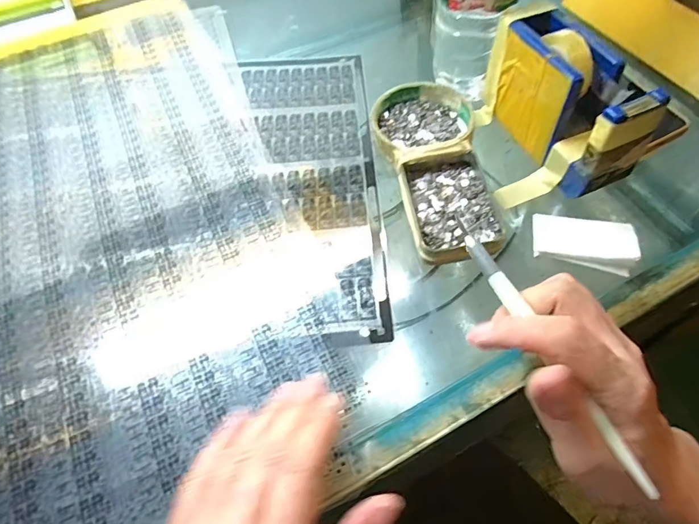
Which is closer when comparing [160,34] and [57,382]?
[57,382]

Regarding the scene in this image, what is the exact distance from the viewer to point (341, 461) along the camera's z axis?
0.786 ft

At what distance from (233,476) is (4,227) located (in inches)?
10.92

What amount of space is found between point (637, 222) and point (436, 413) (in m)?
0.41

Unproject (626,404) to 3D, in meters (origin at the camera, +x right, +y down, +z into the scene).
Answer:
(0.119, 0.061, 0.176)

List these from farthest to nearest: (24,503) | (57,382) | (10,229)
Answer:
(10,229) > (57,382) > (24,503)

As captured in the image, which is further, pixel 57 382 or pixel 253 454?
pixel 57 382

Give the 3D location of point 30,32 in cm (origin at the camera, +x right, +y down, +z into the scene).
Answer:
(-34.6, -25.2, 51.9)

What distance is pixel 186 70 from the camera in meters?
0.44

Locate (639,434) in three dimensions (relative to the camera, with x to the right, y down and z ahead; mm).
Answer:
(126, 75, 178)

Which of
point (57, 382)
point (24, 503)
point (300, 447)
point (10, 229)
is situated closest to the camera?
point (300, 447)

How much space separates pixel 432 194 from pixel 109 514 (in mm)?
273

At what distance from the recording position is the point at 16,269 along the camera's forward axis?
0.33 meters

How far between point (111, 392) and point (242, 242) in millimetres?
120

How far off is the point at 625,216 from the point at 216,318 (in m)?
0.47

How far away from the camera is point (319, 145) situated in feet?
1.20

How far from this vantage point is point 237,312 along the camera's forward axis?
291mm

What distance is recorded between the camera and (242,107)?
401 millimetres

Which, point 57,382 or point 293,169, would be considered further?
point 293,169

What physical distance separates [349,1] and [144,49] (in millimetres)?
326

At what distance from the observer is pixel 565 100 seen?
27.9 cm

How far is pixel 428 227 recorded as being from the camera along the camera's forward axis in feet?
1.00

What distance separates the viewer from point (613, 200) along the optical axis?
513 millimetres
